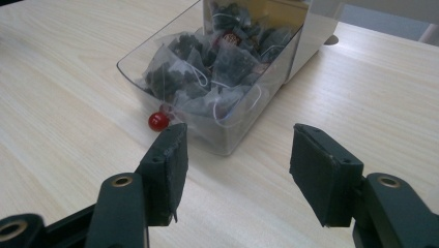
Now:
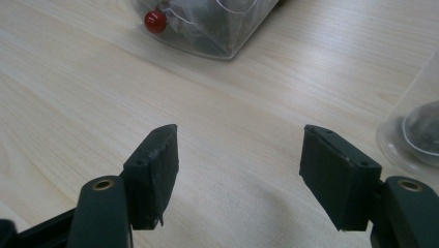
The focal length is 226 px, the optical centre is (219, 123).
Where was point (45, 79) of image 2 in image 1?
[51, 165]
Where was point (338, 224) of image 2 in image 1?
on the gripper
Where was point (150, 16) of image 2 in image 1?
[154, 117]
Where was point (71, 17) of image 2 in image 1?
[82, 90]
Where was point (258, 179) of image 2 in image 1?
out of view
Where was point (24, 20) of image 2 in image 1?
[38, 92]
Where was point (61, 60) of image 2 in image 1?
[68, 143]
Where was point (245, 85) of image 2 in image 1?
[240, 186]
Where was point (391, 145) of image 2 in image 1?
out of view
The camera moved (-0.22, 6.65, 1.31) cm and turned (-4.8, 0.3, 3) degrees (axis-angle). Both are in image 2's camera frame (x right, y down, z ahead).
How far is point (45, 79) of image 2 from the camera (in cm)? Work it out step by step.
In image 1: (51, 165)
Lens distortion: small
Without the rotation = (51, 165) rotated by (4.8, -0.3, -3) degrees = (53, 154)
Disparity in y = 154 − 79 = 75 px
Pixels from centre = 154 − 123 = 31 px
Depth = (focal length × move down − pixels from centre × move ahead) / disparity = (226 × 6.65 − 31 × 1.31) / 75 = (1502.9 − 40.61) / 75 = 1462.29 / 75 = 19.5 cm
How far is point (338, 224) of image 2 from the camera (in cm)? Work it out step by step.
In image 1: it moves with the camera, so can't triangulate
Depth by eye ≈ 7.3 cm
